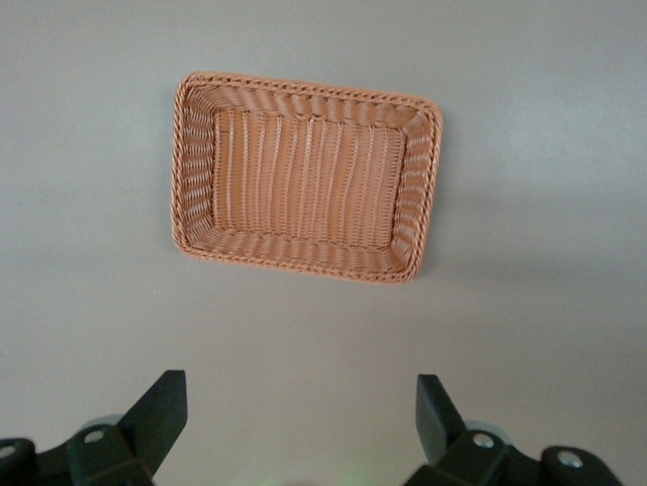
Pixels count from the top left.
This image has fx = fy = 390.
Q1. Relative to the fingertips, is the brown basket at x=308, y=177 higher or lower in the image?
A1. higher

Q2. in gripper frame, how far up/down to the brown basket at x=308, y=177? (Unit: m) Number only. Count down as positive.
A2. -0.126

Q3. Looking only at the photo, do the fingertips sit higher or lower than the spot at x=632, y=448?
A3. higher

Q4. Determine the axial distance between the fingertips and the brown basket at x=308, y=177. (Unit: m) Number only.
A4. 0.405

